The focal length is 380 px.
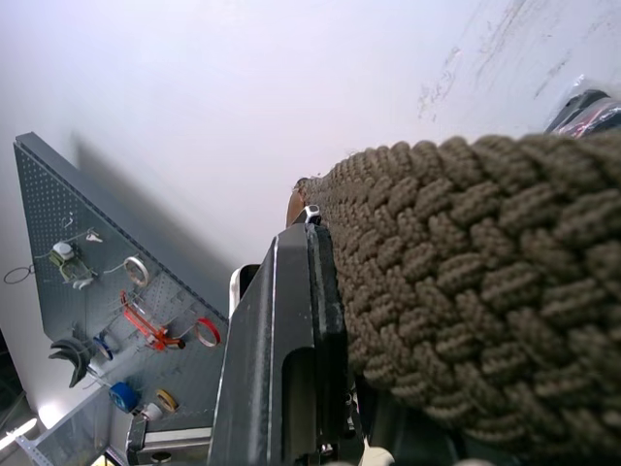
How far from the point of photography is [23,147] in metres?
0.83

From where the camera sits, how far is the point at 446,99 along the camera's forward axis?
0.64m

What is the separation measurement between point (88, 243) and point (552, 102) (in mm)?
975

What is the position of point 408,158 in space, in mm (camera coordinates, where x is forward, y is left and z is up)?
(62, -16, 12)

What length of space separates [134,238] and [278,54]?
490 mm

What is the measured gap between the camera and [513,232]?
5.3 centimetres

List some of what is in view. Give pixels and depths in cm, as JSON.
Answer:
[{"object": "braided strap", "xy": [465, 282], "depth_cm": 5.7}]

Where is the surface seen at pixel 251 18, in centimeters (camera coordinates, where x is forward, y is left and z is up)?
(72.1, 11.1, 40.4)

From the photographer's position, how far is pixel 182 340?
89.0cm

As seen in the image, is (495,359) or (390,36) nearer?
(495,359)

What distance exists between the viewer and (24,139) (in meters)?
0.84

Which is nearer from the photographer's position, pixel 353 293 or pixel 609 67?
pixel 353 293

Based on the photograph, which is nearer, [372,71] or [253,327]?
[253,327]

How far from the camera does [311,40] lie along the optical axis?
27.35 inches

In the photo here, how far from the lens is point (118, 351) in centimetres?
105.2

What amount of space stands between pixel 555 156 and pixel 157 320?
968 millimetres

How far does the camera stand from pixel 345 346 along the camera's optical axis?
6.1 centimetres
